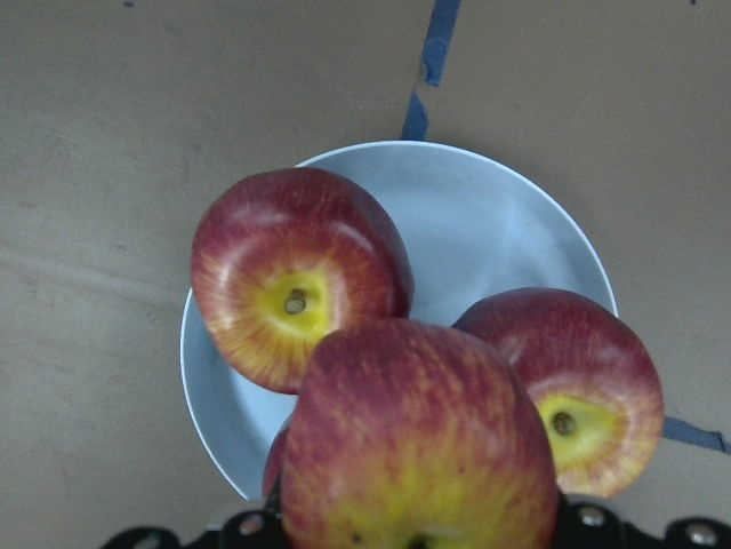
Please estimate how far the plate @ x=491, y=240 lies ahead of the gripper tips along its pointing axis.

72 mm or so.

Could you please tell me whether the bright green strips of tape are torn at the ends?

The strips of tape are actually blue rather than bright green, and some of their ends do look torn.

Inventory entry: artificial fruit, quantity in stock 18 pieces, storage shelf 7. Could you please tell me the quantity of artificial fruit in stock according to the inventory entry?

The inventory entry lists 18 pieces in stock.

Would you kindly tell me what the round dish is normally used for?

A dish like that is normally used for holding or serving food.

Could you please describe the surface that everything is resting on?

Everything is resting on a flat, plain, brownish-grey surface.

